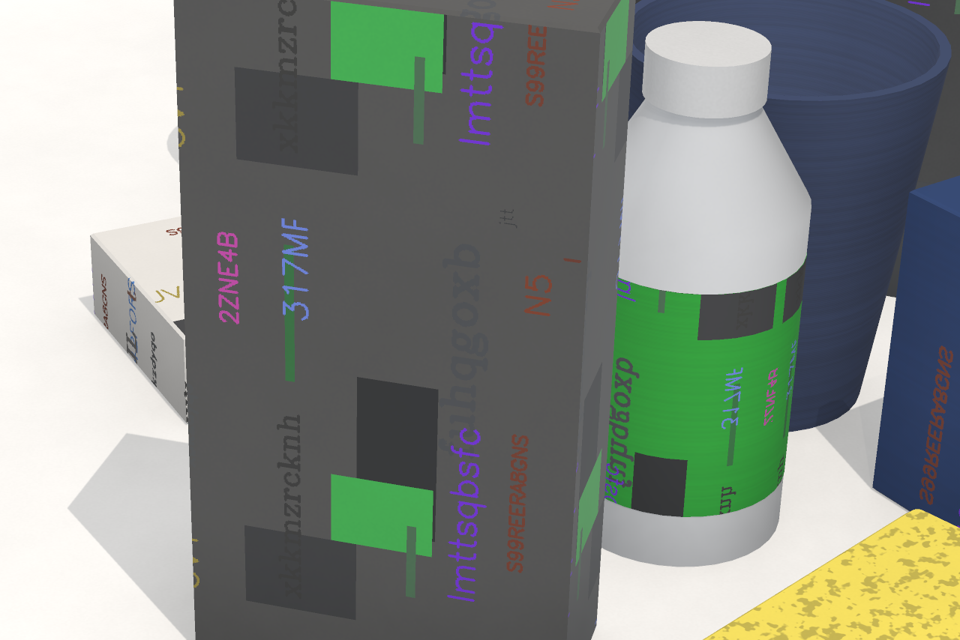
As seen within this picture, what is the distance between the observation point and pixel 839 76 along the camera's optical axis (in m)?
0.68

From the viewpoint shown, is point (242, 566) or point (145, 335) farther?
point (145, 335)

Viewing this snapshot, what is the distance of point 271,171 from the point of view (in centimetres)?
49.5

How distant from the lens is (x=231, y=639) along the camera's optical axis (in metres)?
0.56

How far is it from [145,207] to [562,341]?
12.19 inches

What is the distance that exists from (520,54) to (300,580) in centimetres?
14.3

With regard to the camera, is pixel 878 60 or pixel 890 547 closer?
pixel 890 547

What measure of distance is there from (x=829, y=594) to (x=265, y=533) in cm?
13.0

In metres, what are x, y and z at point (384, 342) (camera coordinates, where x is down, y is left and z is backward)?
(0.005, 0.021, -0.507)

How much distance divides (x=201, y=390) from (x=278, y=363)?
0.068 feet

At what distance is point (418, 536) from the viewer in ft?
1.73

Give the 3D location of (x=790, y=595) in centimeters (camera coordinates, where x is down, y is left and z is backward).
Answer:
(6.3, -7.1, -53.9)

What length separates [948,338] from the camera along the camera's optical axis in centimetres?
59.2

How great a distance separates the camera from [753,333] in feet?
1.86

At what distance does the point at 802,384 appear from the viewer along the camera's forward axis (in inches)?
25.53

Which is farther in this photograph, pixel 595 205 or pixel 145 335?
pixel 145 335

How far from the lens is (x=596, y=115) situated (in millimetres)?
471

